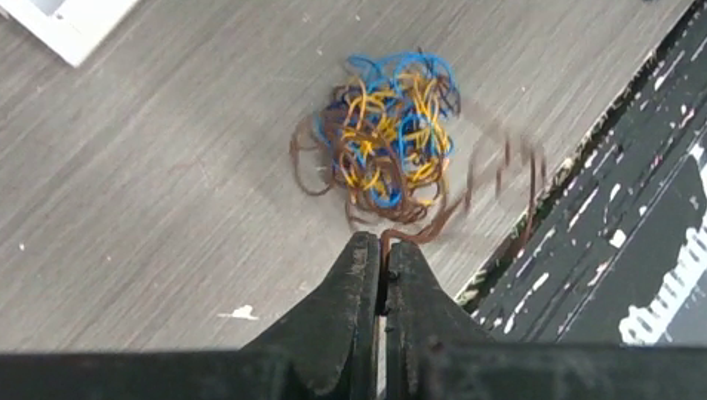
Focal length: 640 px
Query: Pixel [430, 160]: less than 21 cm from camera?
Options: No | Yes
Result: No
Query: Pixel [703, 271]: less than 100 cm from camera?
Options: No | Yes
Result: Yes
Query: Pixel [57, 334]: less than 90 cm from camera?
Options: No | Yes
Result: Yes
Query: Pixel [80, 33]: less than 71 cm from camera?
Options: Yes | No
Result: Yes
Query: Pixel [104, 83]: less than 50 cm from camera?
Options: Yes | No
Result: Yes
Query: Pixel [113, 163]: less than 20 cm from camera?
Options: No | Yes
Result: No
